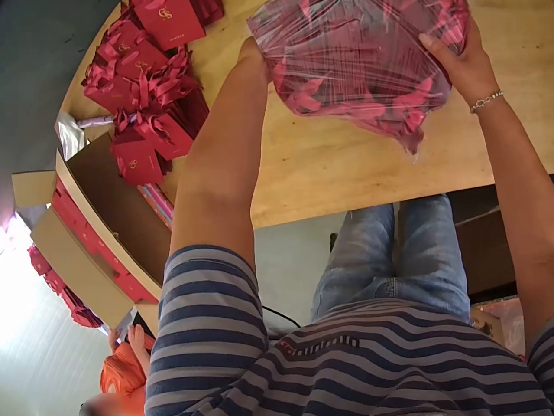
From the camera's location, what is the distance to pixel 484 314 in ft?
2.091

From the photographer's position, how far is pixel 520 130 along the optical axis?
197 mm

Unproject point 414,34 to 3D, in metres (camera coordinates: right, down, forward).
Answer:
(0.150, -0.219, 0.244)

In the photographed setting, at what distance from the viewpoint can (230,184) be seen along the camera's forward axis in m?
0.285

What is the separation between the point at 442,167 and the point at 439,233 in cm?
15.8

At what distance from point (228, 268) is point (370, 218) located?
0.512 meters

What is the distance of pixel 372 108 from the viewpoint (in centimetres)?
32.3

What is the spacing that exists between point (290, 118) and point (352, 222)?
29.6 centimetres

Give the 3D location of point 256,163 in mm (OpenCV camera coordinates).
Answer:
(-27, -55, 329)

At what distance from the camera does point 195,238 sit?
0.236 metres

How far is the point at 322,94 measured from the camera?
0.338 m

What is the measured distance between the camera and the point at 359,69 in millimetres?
301

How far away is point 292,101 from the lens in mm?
364

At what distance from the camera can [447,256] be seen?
1.604 feet

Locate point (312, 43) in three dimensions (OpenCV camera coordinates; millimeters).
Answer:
(32, -213, 297)
